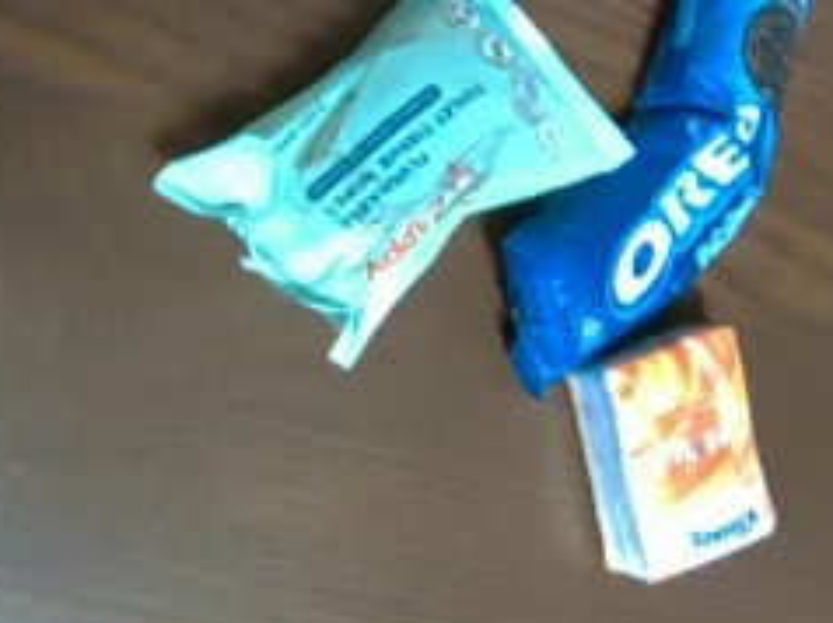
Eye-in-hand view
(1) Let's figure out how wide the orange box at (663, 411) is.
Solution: Around 54 mm
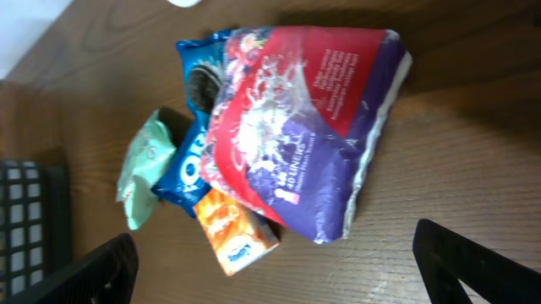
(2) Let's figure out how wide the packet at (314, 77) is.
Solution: Around 112 mm
